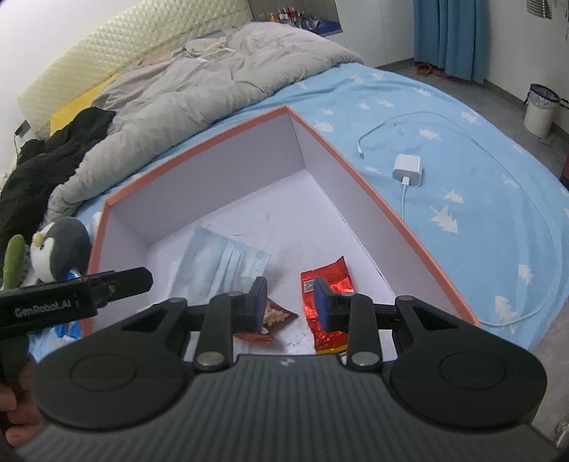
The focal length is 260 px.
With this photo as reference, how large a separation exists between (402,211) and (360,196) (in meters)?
0.118

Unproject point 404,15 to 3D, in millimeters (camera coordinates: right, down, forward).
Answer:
(855, -1537, 1383)

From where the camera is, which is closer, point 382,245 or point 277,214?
point 382,245

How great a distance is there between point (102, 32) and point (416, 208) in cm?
199.7

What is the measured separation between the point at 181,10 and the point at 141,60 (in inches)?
16.74

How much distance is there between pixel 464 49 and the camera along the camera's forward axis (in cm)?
126.0

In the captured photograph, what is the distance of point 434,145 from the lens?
15.19 inches

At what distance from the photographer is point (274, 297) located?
29.3 centimetres

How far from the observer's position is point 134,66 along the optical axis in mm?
1309

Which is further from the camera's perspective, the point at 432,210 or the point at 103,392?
the point at 432,210

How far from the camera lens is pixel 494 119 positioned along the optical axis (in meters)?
1.200

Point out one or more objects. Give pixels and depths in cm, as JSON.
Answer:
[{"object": "orange-rimmed box", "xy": [373, 192], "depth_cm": 19.9}, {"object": "white charger", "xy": [407, 171], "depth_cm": 34.1}, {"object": "red snack packet", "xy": [339, 275], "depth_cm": 26.9}, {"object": "blue bedsheet", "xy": [480, 199], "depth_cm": 29.9}, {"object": "blue face mask", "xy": [221, 267], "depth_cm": 29.0}, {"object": "bed", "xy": [462, 199], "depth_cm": 30.6}]

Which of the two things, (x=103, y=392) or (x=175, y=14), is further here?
(x=175, y=14)

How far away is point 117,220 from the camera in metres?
0.338

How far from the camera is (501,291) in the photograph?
0.217 metres

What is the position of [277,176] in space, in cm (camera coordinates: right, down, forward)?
(-1.9, -7.0, 40.8)

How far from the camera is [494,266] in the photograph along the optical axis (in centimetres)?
23.7

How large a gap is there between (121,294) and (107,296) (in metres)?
0.014
